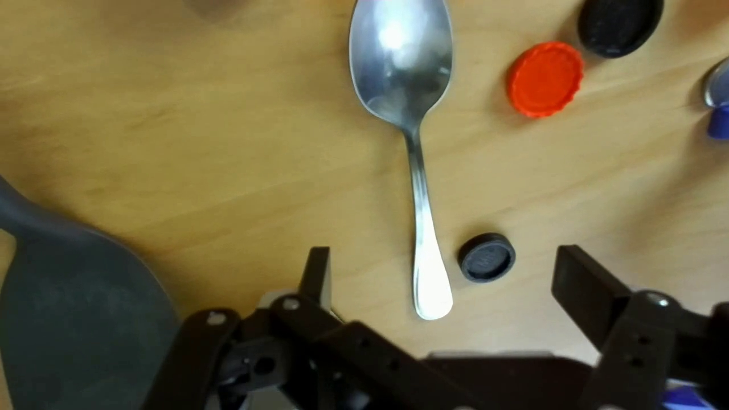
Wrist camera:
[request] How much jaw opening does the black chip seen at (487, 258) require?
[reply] 3.1 cm
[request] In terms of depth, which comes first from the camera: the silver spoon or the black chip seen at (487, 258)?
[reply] the silver spoon
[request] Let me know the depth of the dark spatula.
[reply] 20.3 cm
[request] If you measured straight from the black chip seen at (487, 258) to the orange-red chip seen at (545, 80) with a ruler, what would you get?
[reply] 9.9 cm
